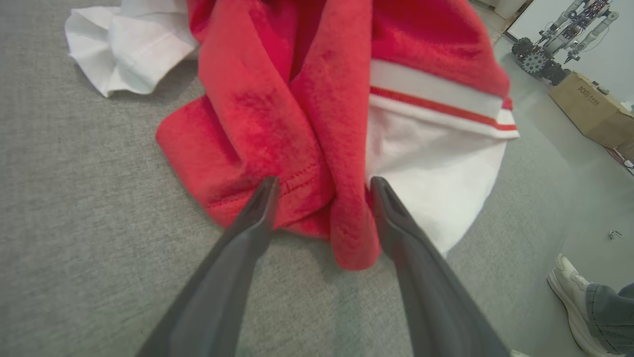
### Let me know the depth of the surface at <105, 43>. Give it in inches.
Looks like 4.6 inches.

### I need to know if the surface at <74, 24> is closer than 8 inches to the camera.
Yes.

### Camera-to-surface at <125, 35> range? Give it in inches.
I'd estimate 4.8 inches.

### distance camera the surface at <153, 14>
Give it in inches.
Maybe 5.4 inches.

